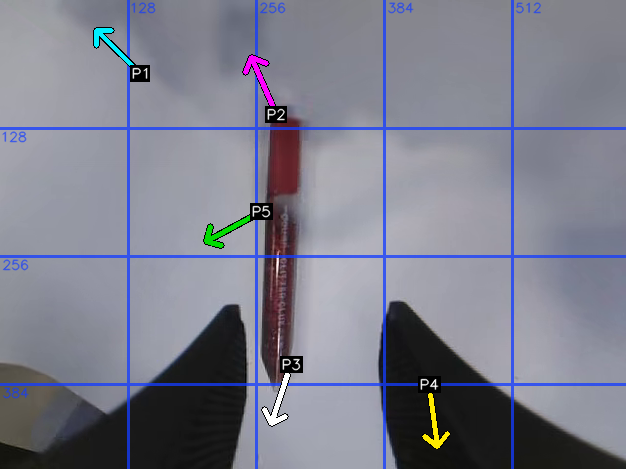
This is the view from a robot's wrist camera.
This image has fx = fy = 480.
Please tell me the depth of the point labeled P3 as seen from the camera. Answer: 254 millimeters.
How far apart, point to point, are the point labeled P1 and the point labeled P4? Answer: About 223 millimeters, straight-line.
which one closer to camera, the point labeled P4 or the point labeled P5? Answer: The point labeled P4 is the nearer one.
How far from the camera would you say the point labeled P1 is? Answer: Roughly 220 millimeters.
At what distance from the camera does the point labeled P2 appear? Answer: The camera is 212 millimeters from the point labeled P2.
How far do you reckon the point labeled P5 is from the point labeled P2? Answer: That's roughly 89 millimeters.
